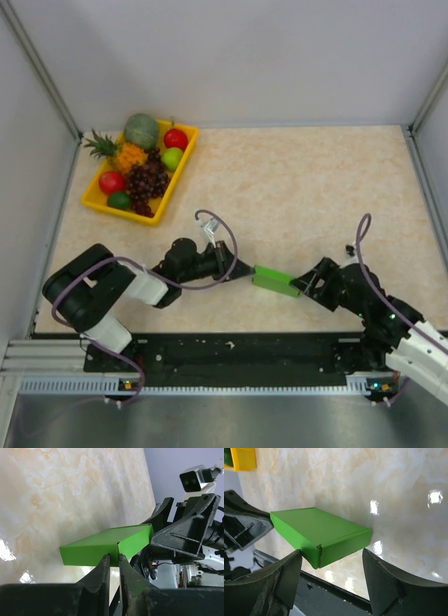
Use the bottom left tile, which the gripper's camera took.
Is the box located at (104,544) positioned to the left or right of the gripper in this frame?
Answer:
left
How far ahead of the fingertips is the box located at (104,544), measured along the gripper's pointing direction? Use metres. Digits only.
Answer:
0.01
